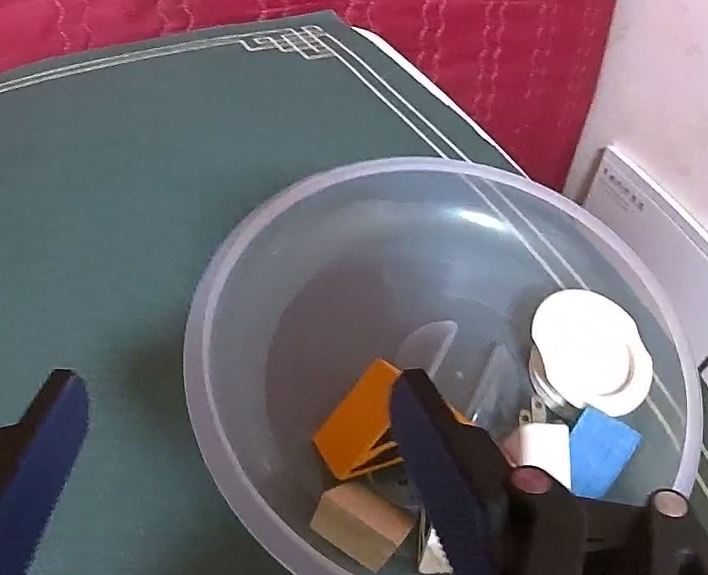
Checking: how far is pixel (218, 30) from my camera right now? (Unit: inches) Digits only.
17.4
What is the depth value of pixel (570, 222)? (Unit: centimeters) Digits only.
26.5
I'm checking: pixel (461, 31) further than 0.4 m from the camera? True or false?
true
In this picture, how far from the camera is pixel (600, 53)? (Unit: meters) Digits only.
0.732
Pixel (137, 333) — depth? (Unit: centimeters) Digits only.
22.3
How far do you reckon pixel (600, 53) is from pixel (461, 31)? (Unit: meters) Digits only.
0.324
